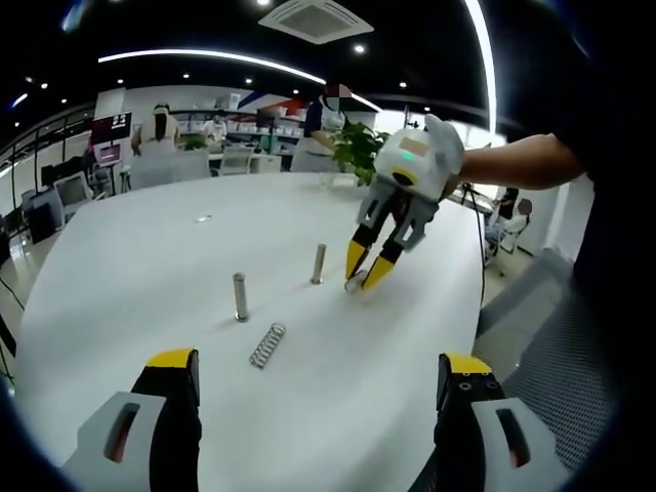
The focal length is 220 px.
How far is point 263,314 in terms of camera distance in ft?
0.774

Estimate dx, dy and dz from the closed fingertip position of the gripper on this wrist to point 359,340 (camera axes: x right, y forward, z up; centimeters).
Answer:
(3.3, 10.4, -3.5)

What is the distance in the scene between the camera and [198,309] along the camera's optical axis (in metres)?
0.219

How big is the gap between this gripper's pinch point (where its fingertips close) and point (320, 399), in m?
0.074

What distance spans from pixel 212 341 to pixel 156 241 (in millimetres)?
291

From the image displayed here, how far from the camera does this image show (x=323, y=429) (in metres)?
0.127

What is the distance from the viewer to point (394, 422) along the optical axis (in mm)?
134

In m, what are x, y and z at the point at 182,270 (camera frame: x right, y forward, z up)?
(-0.215, 0.277, -0.024)

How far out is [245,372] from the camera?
164 mm

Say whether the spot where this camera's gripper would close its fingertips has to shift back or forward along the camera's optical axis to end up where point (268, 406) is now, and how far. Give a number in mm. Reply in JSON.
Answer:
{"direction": "forward", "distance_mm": 23}

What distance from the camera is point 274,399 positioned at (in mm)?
147

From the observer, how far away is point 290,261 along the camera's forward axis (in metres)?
0.349

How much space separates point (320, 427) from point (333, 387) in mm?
42

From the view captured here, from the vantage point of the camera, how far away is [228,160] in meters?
2.545

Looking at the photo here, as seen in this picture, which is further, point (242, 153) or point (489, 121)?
point (489, 121)

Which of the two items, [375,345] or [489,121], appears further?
[489,121]

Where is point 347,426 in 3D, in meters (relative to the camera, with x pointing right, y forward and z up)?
(0.018, 0.131, -0.137)

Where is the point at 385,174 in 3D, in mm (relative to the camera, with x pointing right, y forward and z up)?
(62, 206, 81)

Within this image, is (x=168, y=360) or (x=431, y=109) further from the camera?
(x=431, y=109)

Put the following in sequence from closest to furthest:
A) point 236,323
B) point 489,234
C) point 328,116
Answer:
1. point 236,323
2. point 328,116
3. point 489,234

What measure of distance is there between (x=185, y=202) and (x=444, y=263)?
0.747 metres

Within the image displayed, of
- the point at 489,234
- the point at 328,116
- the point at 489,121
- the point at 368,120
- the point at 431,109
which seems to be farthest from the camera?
the point at 368,120

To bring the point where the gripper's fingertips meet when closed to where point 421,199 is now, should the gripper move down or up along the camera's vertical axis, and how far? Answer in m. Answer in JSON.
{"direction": "up", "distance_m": 0.118}

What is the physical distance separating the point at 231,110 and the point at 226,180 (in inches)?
170.70

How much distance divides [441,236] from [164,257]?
28.05 inches

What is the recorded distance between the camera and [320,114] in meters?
1.324

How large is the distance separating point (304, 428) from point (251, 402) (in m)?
0.048
